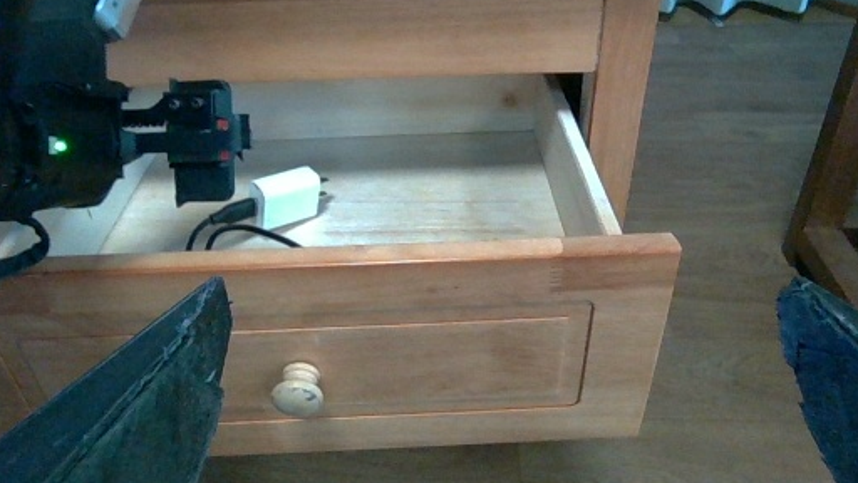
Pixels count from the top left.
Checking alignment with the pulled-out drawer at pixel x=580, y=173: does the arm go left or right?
Right
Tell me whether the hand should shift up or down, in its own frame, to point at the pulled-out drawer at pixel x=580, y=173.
Down
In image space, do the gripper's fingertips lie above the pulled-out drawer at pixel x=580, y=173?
No
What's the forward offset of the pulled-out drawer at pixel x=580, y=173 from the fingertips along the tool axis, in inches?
Approx. 11.0 inches
